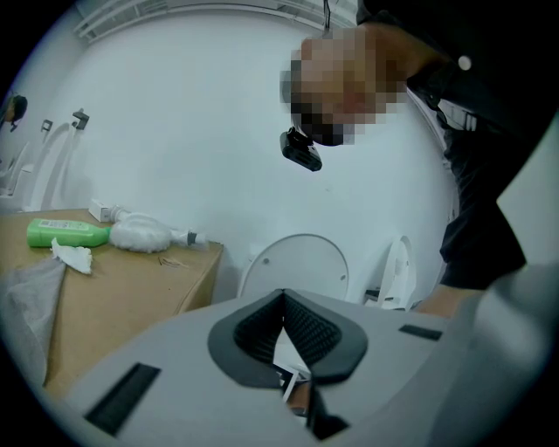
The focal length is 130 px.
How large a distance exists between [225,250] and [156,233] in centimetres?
27.0

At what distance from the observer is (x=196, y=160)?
45.5 cm

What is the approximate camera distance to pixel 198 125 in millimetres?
437

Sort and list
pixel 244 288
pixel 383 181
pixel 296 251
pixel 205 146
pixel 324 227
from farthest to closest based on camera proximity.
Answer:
1. pixel 383 181
2. pixel 324 227
3. pixel 205 146
4. pixel 296 251
5. pixel 244 288

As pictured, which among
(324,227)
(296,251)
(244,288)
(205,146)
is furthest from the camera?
(324,227)

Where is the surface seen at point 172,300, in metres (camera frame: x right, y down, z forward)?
(-0.186, 0.134, 0.173)

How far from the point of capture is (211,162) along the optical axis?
1.544 ft

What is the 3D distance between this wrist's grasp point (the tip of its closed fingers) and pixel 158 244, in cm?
39.3

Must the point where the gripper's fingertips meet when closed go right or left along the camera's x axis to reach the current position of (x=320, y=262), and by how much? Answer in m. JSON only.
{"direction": "right", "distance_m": 0.119}

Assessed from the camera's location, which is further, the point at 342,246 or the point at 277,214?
the point at 342,246

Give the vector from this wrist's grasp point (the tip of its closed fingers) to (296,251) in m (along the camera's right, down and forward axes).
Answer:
(0.042, 0.026, 0.260)

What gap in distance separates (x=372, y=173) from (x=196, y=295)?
0.97m

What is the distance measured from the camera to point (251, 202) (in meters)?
0.53

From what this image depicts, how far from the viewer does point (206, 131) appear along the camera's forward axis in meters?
0.45

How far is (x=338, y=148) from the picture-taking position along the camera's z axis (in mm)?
602

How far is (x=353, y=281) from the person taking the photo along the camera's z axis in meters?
0.71

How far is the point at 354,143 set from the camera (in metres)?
0.62

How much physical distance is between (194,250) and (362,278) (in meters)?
0.92

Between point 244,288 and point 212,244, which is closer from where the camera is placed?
point 244,288

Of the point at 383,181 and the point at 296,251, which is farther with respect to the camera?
the point at 383,181

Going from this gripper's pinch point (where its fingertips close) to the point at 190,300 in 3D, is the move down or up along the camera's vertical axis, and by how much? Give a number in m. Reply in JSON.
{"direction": "down", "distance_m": 0.088}

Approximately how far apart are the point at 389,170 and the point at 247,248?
1.02 meters

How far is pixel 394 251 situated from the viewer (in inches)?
26.81

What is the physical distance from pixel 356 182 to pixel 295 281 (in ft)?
2.02

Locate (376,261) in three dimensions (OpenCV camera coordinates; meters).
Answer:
(0.641, 0.248, 0.742)

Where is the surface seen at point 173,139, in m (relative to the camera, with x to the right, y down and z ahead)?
(-0.454, -0.366, 0.417)

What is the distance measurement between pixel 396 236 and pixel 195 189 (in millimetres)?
1254
